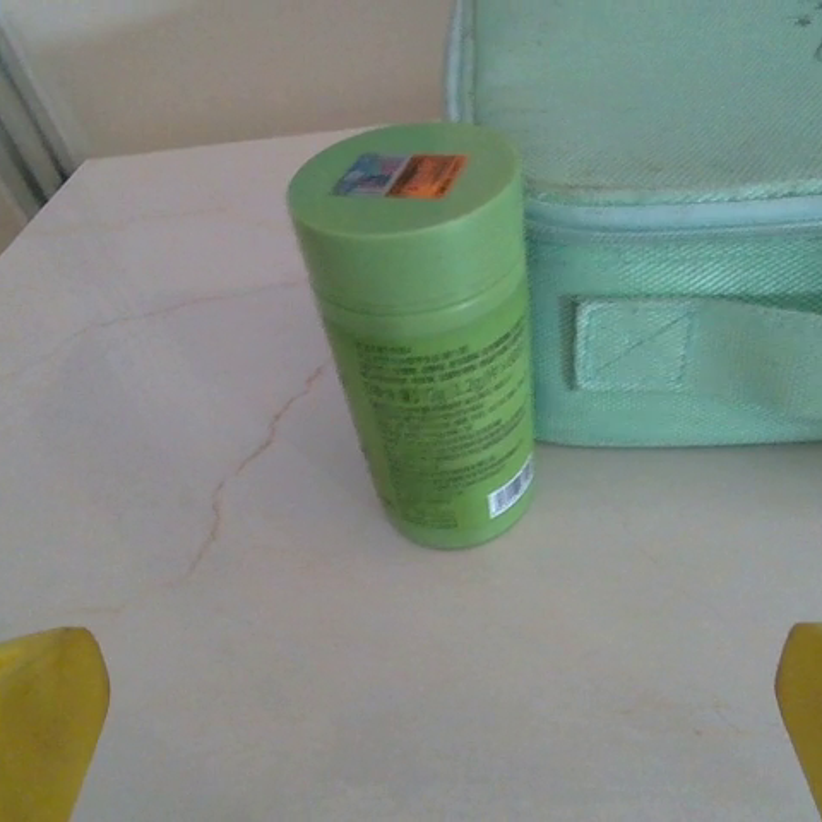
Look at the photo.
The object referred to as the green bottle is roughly 5in long.
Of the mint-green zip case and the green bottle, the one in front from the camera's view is the green bottle.
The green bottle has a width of 2in.
